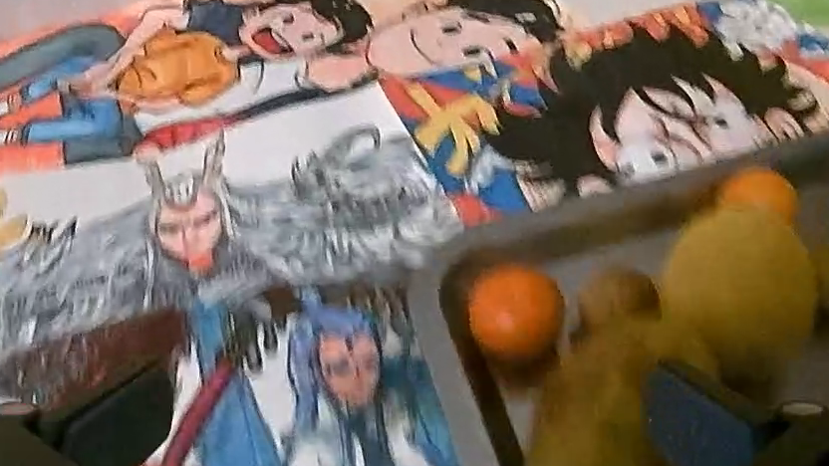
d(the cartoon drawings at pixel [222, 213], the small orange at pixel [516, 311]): 14.3 centimetres
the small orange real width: 3.4 centimetres
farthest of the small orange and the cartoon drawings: the cartoon drawings
